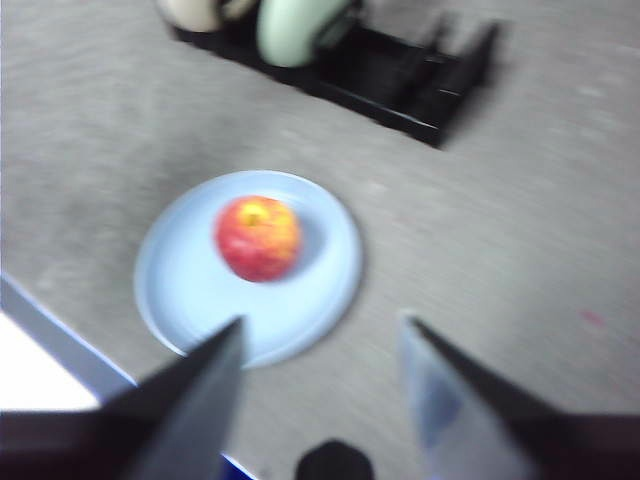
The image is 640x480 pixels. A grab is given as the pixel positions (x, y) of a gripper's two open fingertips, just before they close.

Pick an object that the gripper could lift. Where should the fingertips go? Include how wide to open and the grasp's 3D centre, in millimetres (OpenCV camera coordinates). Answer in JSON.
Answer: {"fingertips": [[210, 248], [304, 224]], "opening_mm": 81, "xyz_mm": [-59, -2, 378]}

